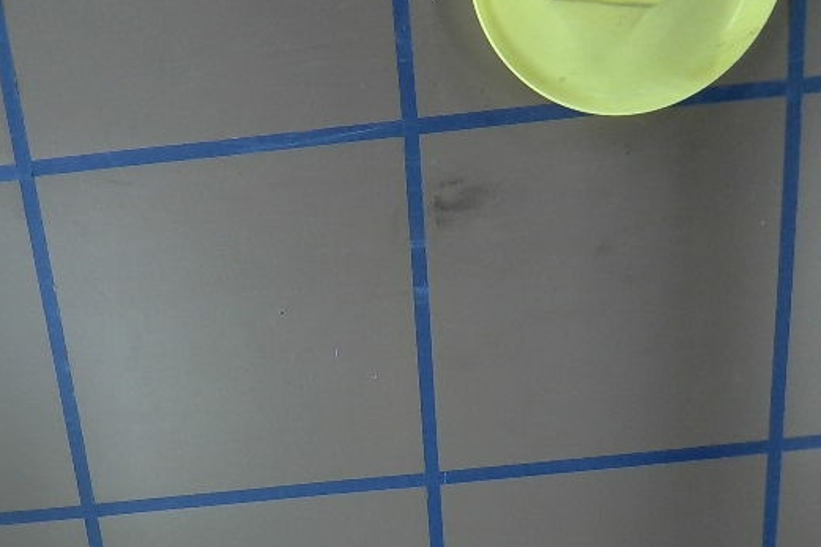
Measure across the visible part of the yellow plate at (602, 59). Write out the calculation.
Real size ≈ 15.7 cm
Edges: (486, 33), (757, 33)
Size in pixels = 757 - 486 = 271 px
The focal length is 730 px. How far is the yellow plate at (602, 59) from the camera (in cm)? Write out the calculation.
Depth = focal length · real size / size in pixels = 730 · 15.7 / 271 = 42.3 cm
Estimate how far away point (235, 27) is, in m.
0.440
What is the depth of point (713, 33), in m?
0.434
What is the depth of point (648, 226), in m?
0.470
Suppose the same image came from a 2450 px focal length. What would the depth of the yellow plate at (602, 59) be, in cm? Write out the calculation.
Depth = focal length · real size / size in pixels = 2450 · 15.7 / 271 = 141.9 cm
